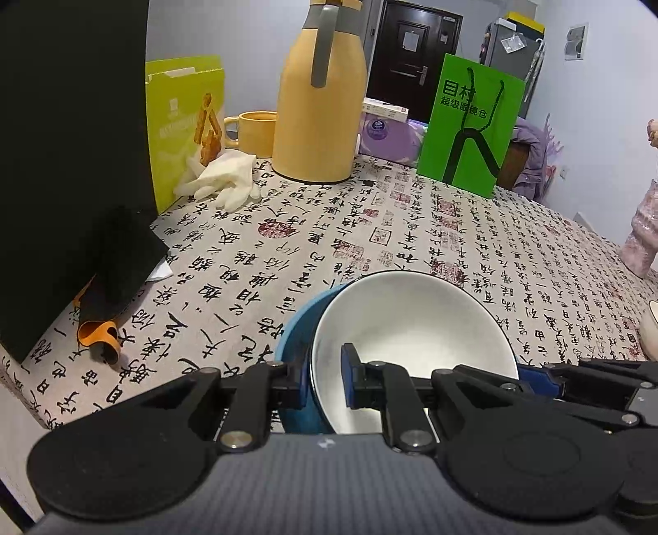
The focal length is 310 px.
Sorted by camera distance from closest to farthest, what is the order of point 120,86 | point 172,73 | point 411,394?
point 411,394, point 120,86, point 172,73

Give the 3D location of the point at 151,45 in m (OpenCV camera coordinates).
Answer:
(-2.059, -2.671, 2.385)

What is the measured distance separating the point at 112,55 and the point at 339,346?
32.2 centimetres

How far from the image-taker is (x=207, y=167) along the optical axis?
41.3cm

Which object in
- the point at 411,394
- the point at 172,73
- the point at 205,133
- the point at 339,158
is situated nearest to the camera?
the point at 411,394

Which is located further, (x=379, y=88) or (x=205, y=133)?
(x=379, y=88)

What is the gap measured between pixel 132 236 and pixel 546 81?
10.428 feet

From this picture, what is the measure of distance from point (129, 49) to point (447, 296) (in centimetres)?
35.8

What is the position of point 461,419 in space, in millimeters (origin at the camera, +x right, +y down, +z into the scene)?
(33, 36, 65)

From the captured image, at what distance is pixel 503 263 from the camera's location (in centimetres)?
39.5

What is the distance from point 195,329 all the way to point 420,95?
499.2 cm

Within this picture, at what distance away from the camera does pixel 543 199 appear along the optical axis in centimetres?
177.7

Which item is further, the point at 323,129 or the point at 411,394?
the point at 323,129

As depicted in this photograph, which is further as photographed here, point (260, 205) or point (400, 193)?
point (400, 193)

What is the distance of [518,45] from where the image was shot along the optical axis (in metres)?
1.903

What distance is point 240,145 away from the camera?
55.5 cm

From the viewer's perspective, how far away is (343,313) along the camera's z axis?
0.161 metres

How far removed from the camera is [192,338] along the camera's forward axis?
9.11 inches

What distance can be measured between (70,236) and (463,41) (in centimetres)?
514.9

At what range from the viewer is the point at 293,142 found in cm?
45.1

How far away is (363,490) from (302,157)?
47.4 centimetres

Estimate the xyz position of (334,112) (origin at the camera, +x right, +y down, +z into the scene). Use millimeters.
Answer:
(10, -241, 418)

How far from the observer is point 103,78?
183mm
